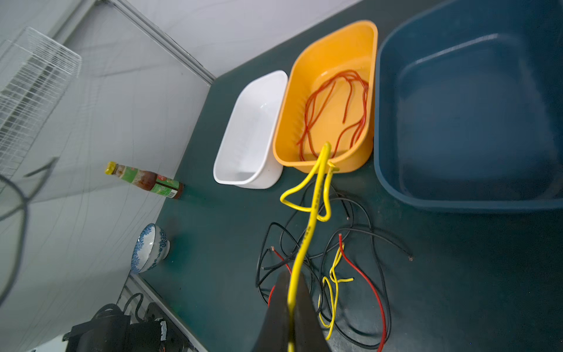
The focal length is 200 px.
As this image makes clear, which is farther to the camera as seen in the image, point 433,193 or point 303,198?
point 303,198

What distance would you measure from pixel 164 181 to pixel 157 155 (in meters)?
0.171

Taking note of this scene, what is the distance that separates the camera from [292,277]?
0.281ft

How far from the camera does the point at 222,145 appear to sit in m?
0.460

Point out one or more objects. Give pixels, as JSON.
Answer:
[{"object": "red cable", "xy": [364, 100]}]

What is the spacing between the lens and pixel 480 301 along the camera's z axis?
0.603 ft

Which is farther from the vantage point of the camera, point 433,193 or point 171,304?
point 171,304

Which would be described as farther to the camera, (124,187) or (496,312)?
(124,187)

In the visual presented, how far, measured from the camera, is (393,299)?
22.2cm

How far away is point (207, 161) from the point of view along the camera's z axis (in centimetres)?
61.3

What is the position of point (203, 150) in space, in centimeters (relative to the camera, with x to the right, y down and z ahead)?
(-28.9, -5.8, 65.5)

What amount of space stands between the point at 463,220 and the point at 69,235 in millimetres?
870

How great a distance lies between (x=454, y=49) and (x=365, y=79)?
0.126m

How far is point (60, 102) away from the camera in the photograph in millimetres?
534

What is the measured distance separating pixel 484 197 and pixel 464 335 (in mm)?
127

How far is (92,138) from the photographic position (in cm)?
58.1

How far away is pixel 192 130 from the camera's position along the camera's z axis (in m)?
0.817

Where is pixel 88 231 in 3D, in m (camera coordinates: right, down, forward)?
(-0.589, 0.168, 0.571)
